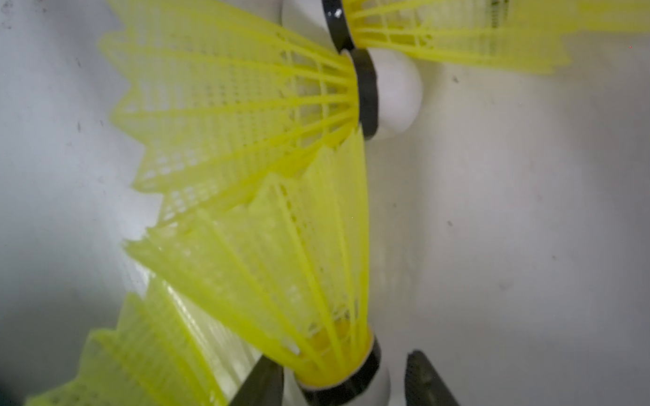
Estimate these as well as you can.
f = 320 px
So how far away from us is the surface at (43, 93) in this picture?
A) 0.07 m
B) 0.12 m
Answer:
B)
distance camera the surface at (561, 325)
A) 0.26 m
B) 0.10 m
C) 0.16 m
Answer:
B)
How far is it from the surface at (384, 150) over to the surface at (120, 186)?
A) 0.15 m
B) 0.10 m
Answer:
B)
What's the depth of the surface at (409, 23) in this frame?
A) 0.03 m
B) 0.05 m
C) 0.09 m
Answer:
C)
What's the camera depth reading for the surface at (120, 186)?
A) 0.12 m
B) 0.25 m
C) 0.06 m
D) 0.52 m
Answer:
A)
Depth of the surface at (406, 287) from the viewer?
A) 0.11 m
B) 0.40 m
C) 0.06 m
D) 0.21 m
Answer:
A)
